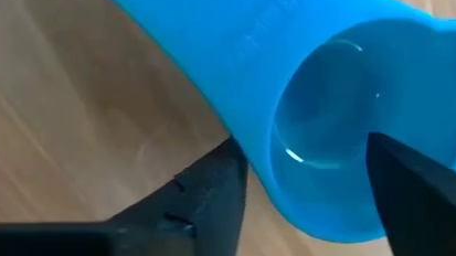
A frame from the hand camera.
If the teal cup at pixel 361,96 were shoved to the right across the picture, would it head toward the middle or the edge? the edge
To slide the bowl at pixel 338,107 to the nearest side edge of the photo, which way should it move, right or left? right
